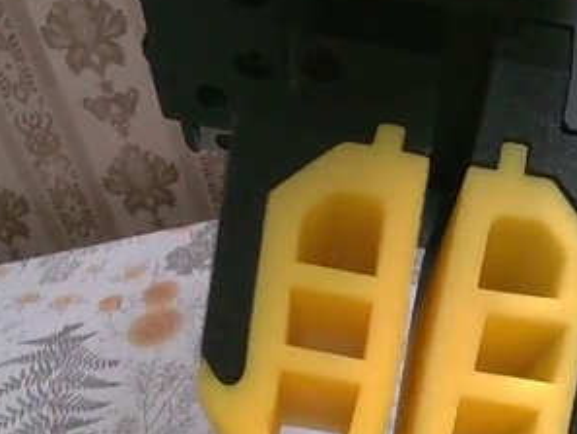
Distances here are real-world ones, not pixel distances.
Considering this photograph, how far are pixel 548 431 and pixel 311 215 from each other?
4.2 cm

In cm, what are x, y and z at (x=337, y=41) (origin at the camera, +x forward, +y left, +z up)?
(10.9, -0.7, 2.4)

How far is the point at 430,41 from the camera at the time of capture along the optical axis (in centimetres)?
11.1

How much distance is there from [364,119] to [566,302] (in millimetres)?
36

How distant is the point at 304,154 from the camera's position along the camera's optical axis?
0.334ft

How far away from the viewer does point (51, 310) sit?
592 millimetres

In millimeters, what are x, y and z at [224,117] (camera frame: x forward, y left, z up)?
(139, 11, 17)

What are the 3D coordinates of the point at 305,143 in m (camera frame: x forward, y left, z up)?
(0.102, -0.002, 0.010)

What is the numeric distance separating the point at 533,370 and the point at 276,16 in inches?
2.44

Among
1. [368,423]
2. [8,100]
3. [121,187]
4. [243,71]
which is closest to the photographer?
[368,423]

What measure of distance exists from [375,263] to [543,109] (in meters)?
0.030

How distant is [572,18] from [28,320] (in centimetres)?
55.0

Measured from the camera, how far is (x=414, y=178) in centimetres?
10.0

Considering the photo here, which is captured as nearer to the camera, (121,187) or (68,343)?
(68,343)

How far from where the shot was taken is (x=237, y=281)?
0.099m

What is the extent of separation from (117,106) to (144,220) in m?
0.113

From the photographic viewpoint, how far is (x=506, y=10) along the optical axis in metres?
0.105

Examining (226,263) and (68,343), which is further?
(68,343)

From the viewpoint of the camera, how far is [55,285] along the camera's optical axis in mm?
625

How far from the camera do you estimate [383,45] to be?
4.29 inches

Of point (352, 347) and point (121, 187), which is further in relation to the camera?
point (121, 187)

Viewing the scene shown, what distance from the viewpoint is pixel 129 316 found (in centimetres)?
56.4

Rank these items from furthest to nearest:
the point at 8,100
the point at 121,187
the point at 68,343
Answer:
the point at 121,187, the point at 8,100, the point at 68,343
